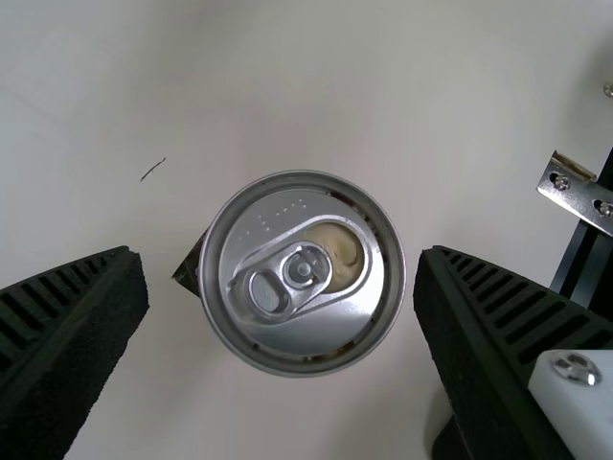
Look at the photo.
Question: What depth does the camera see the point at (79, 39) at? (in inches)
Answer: 10.6 inches

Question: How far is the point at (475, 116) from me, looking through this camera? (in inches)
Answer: 11.4 inches

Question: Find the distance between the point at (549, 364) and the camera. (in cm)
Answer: 6.4 centimeters

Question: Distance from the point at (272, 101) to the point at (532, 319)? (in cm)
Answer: 23.7 centimeters

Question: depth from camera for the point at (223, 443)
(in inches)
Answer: 8.8 inches

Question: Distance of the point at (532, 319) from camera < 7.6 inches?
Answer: Yes

